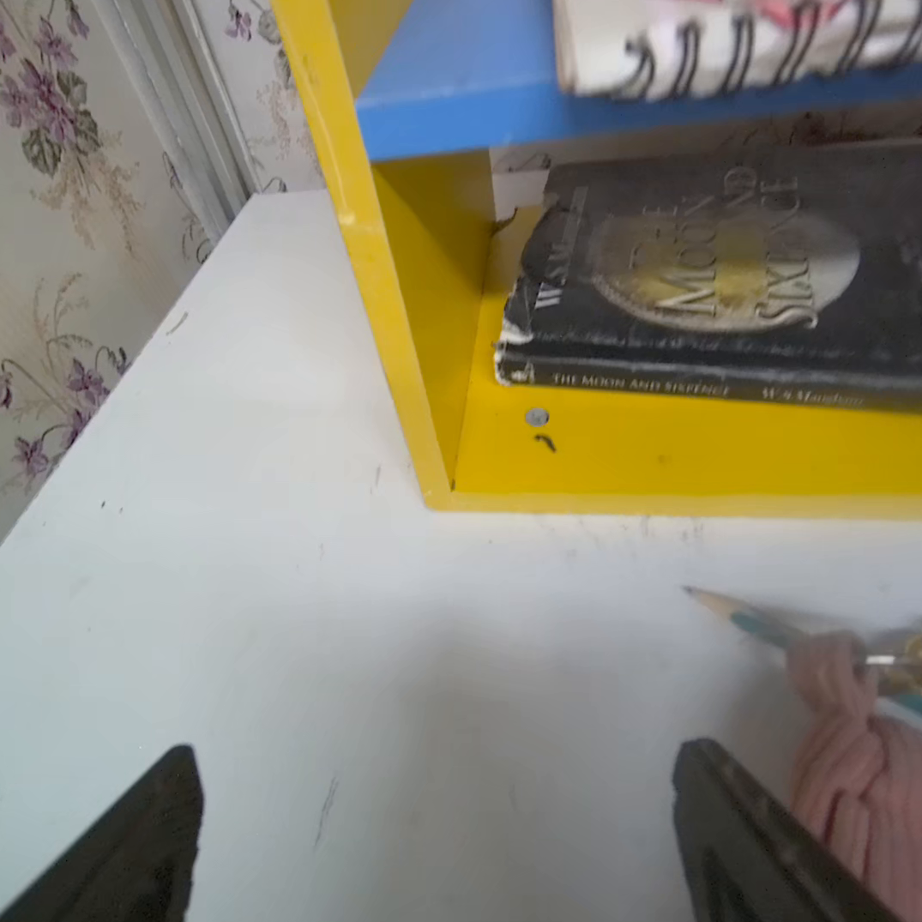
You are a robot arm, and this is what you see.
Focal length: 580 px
[request] Test item: indicate whether the black book near [845, 278] is located left or right of the gripper. Answer in a sentence.
[reply] Relative to my fingers, the black book near [845, 278] is on my right.
[request] By how much should the gripper move forward to bring its tips level with the black book near [845, 278]? Measure in millimetres. Answer in a sentence.
[reply] Along the gripper's pointing direction, the black book near [845, 278] lies ahead of the fingertips by 169mm.
[request] vertical offset, wrist-cam image, gripper line to the black book near [845, 278]
Measure in millimetres. Answer in a sentence.
[reply] From the hand camera's perspective, the black book near [845, 278] is offset from the gripper centerline by 39mm up.
